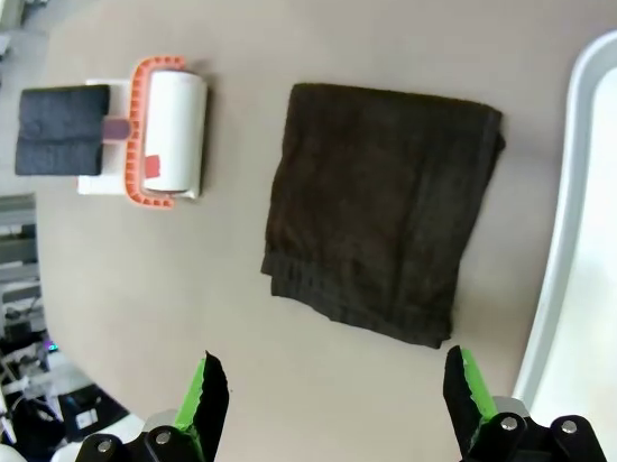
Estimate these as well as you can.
Input: How far does pixel (401,370) lie from the point of view of this shot? (in inches) Just the number.
Output: 11.2
Input: Length of the straight line joining pixel (401,370) and pixel (68,19)? (in inches) Just the number.
Output: 27.2
Input: Kindly provide the distance between pixel (569,275) and pixel (423,27). (in inches) Just the number.
Output: 7.4
Input: I need the depth offset of pixel (217,185) relative to pixel (319,279), please. (in inches) Just the number.
Output: 2.6
Input: Quick sanity check: pixel (569,275) more than 20 inches out from the camera? Yes or no?
Output: No.
Input: Between pixel (135,433) and pixel (217,185), what's the distance? (in inches) Just the number.
Output: 21.1
Input: Which one's nearer, pixel (135,433) or pixel (68,19)?
Output: pixel (68,19)
